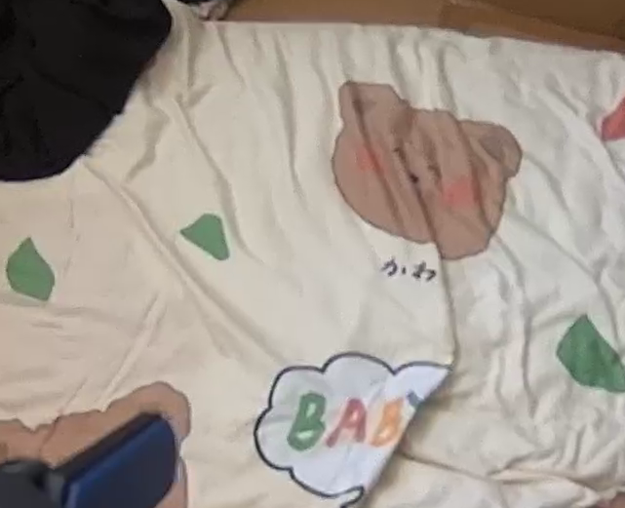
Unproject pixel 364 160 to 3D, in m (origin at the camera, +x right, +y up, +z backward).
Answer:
(0.050, 0.092, -0.702)

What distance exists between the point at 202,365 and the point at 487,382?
0.795 feet

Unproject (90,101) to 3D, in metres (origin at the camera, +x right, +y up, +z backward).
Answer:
(-0.244, 0.162, -0.743)

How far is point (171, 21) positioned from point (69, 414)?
17.50 inches

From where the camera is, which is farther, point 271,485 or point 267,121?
point 267,121

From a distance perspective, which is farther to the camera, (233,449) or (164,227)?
(164,227)

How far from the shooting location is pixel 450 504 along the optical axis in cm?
51.4

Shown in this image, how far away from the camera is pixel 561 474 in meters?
0.52

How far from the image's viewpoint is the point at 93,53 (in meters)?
0.74

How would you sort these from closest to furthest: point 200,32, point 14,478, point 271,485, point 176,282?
1. point 14,478
2. point 271,485
3. point 176,282
4. point 200,32

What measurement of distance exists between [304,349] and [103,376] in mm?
183

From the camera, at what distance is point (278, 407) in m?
0.58

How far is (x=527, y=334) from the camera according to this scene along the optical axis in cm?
59.2

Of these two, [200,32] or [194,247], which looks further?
[200,32]

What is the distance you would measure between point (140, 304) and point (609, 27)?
2.003ft

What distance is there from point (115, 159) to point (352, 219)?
26.3 cm

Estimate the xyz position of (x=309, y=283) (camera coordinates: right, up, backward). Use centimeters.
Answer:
(-0.3, -2.6, -64.4)

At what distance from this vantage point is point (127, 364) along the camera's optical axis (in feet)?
2.04

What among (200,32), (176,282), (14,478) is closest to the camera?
(14,478)

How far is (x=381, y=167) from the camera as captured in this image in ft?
2.28

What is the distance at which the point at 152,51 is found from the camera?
2.544 feet

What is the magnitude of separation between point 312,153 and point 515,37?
0.976 ft

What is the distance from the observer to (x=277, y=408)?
583 millimetres
